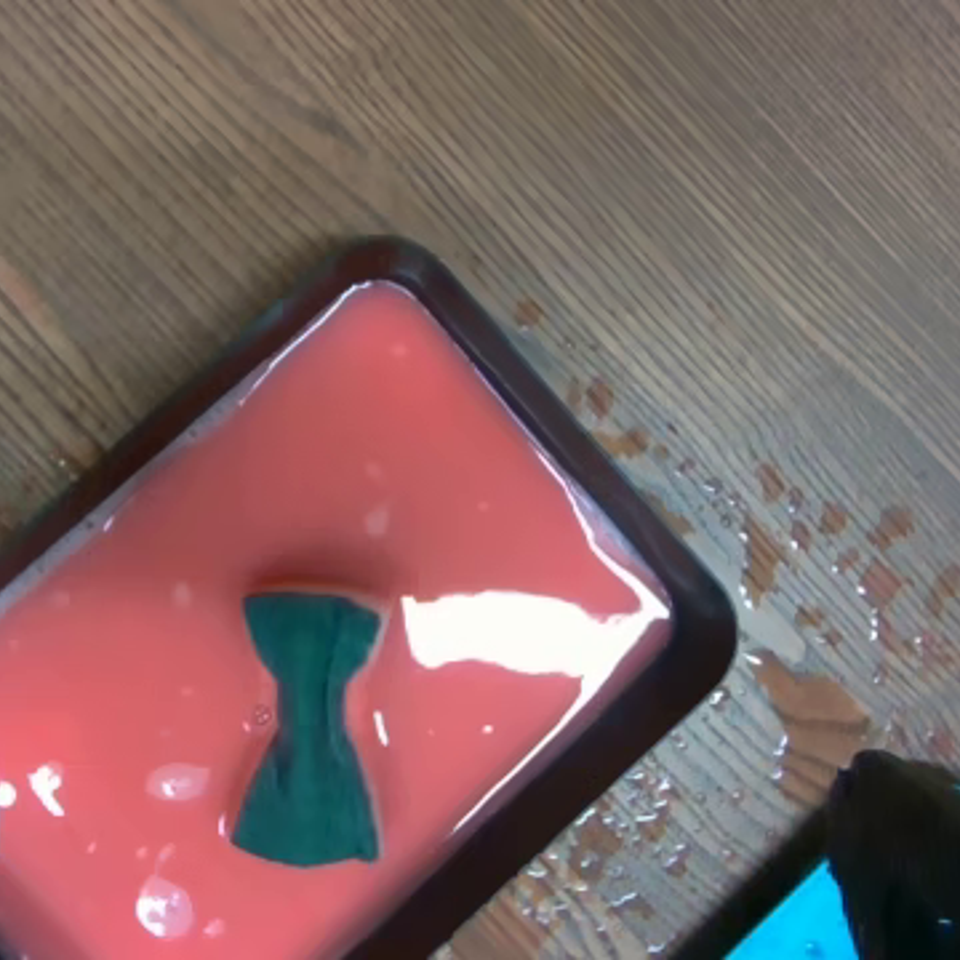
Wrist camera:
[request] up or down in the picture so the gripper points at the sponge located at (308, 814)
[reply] Direction: down.
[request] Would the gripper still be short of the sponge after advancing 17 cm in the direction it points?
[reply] No
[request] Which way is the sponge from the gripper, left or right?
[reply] That's left.
